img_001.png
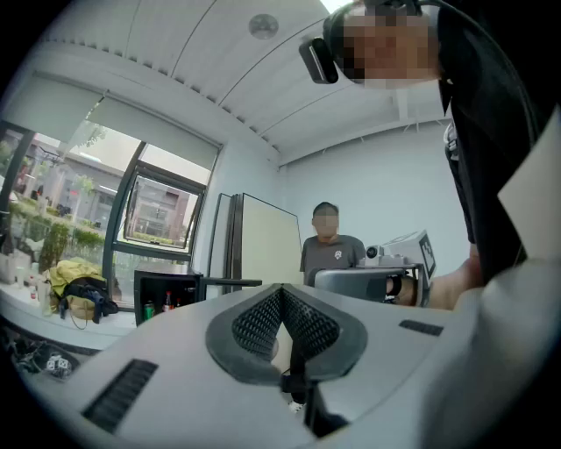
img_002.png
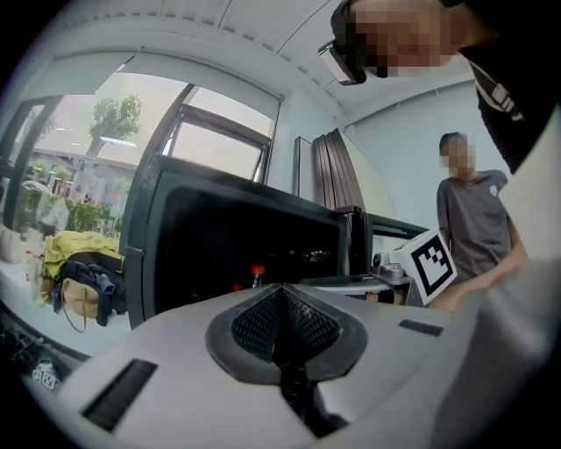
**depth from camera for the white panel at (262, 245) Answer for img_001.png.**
The distance between the lens and the white panel at (262, 245) is 123 cm.

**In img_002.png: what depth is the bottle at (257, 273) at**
The bottle at (257, 273) sits 26 cm from the camera.

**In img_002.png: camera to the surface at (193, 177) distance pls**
The depth of the surface at (193, 177) is 13 cm.

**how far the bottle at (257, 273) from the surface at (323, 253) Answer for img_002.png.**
Going straight from the bottle at (257, 273) to the surface at (323, 253) covers 16 cm.

